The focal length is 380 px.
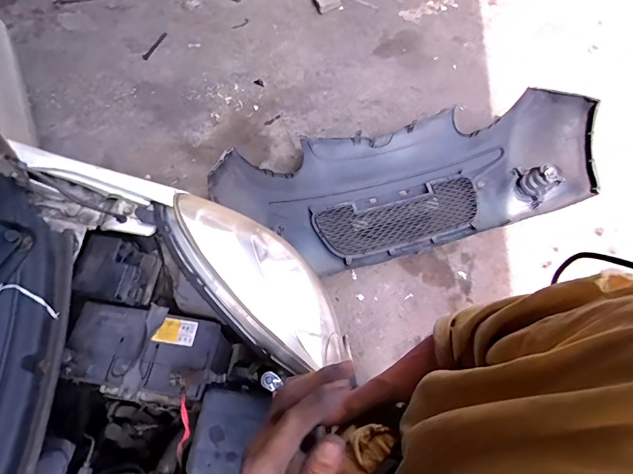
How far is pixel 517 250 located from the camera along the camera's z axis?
1729mm

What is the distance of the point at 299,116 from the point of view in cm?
215.1

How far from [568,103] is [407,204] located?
0.805m

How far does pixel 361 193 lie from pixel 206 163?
837 millimetres

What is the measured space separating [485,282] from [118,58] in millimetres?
2468

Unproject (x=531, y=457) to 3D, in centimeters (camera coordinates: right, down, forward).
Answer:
(13.3, 13.7, 23.3)

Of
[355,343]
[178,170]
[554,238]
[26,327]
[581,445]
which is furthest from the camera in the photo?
[178,170]

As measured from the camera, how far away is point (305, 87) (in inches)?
89.43

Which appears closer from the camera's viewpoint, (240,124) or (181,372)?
(181,372)

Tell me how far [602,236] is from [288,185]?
1.471 m

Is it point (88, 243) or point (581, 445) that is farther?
point (88, 243)

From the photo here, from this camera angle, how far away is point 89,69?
2274 mm

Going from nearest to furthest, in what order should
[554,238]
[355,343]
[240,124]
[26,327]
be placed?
[26,327]
[355,343]
[554,238]
[240,124]

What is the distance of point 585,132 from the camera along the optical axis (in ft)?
5.244

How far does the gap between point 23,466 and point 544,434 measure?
586 mm

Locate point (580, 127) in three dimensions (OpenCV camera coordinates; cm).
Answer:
(113.2, -47.0, 161.4)

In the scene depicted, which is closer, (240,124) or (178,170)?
(178,170)

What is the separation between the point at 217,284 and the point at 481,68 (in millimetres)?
2383

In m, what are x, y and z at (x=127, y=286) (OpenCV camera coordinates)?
(-0.346, 0.090, 0.687)

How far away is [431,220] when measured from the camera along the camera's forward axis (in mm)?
1787

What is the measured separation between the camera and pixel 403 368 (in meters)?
0.517

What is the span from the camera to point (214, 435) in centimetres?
59.4

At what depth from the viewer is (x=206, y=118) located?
6.887ft
